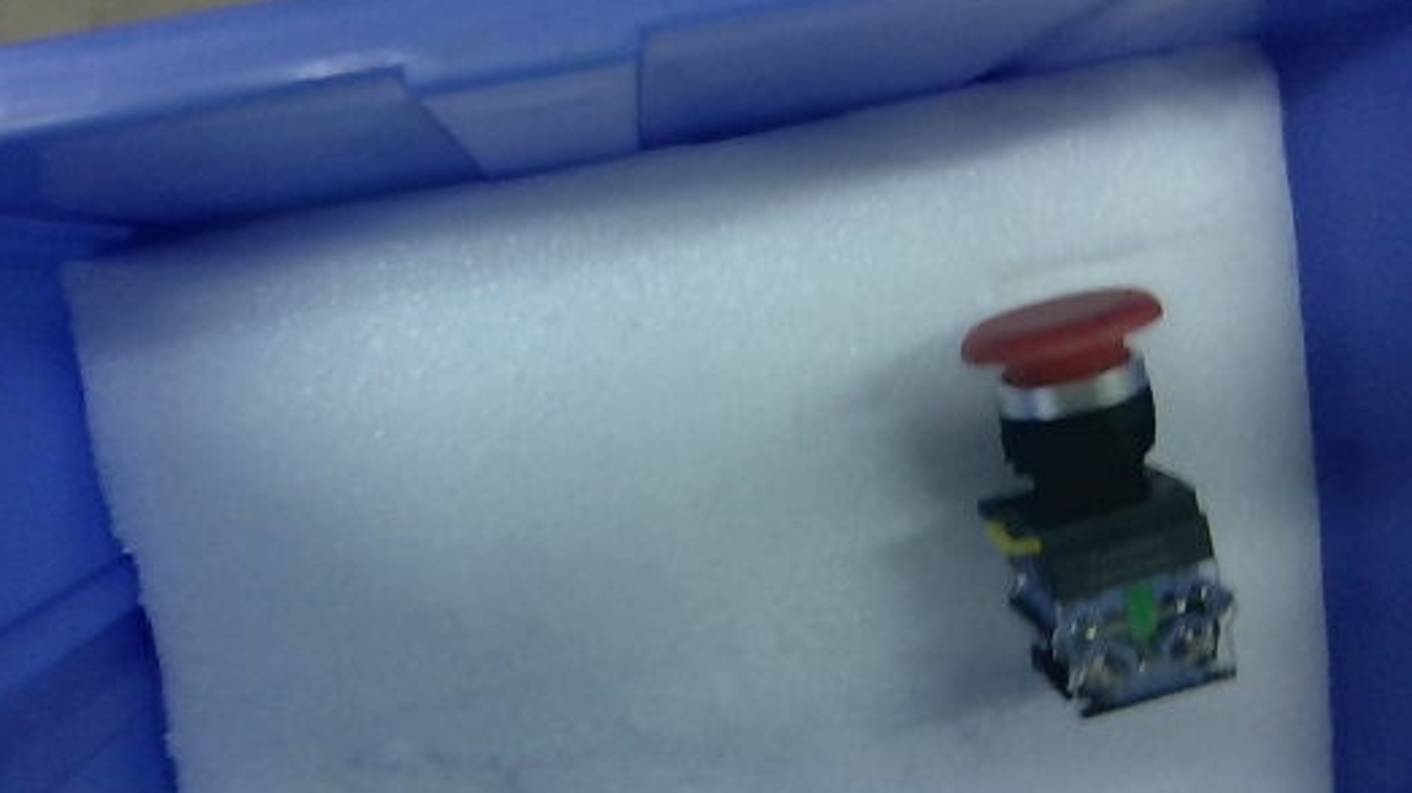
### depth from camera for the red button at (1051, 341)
Approx. 0.236 metres.

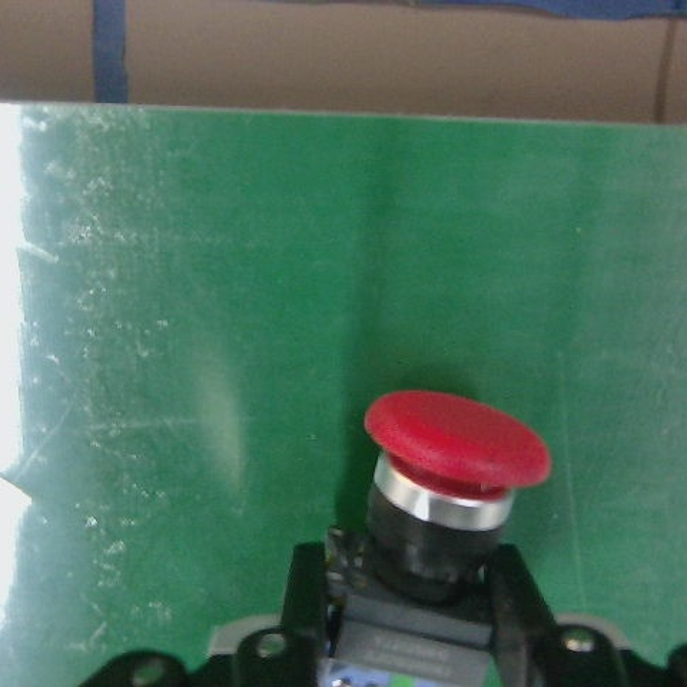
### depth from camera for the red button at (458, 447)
Approx. 0.132 metres.

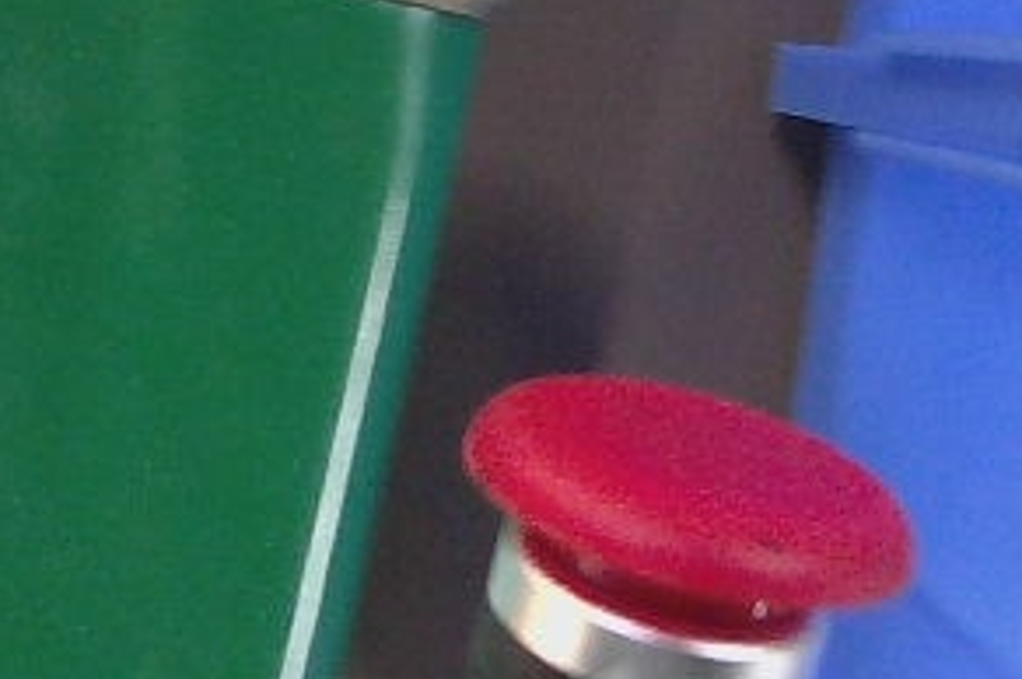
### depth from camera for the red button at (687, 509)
Approx. 0.141 metres.

